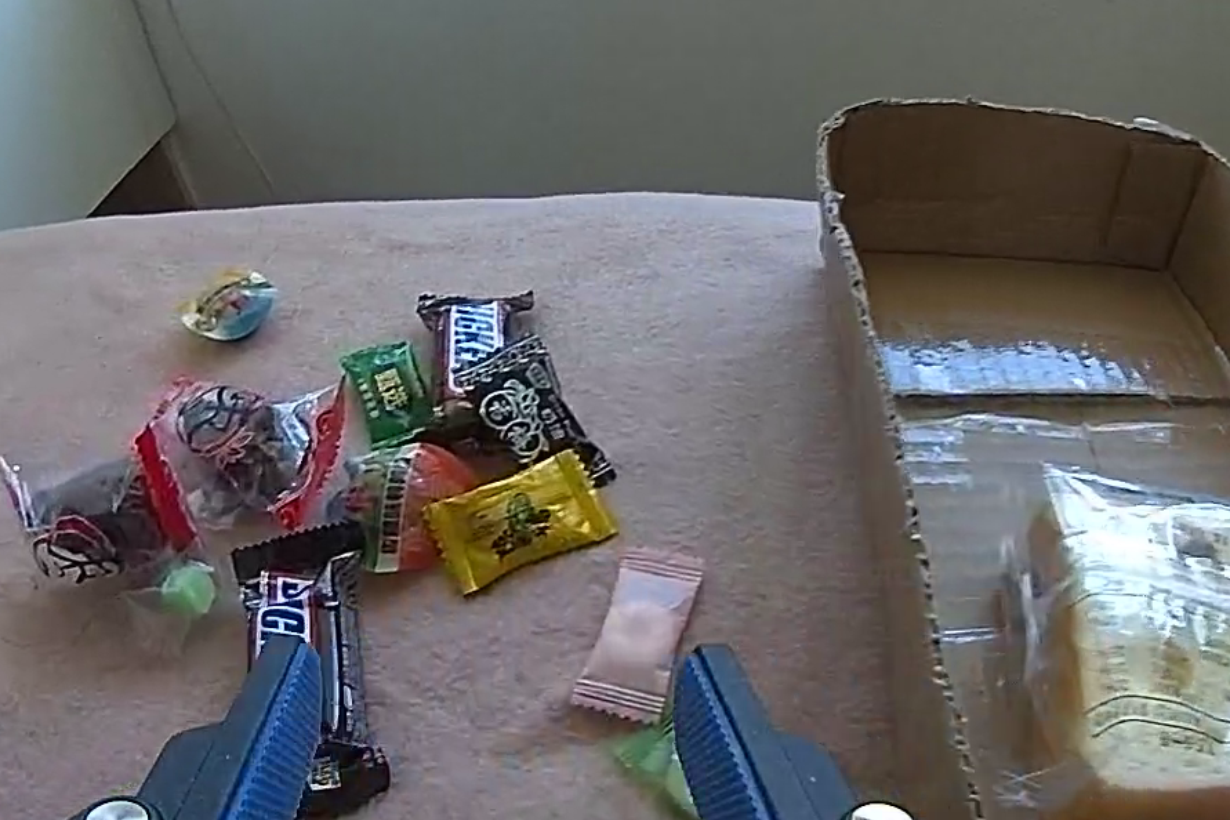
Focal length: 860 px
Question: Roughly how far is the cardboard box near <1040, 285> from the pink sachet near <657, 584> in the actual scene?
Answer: About 8 inches.

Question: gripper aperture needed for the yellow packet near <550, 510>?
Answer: About 1 inch.

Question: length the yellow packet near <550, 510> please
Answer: About 2 inches.

